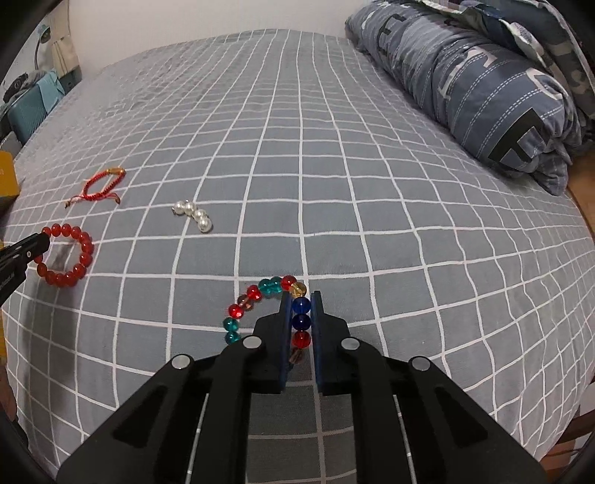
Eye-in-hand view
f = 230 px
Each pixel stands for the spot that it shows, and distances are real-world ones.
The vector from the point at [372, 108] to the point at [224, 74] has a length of 38.6 cm.
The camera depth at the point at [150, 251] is 15.8 cm.
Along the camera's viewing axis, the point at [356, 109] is 35.1 cm out.
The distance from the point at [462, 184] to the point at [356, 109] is 22.8 cm.
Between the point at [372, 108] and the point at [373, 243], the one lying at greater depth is the point at [372, 108].
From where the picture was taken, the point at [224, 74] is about 44.5 cm away.
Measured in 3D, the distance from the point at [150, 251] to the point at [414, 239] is 22.2 cm.
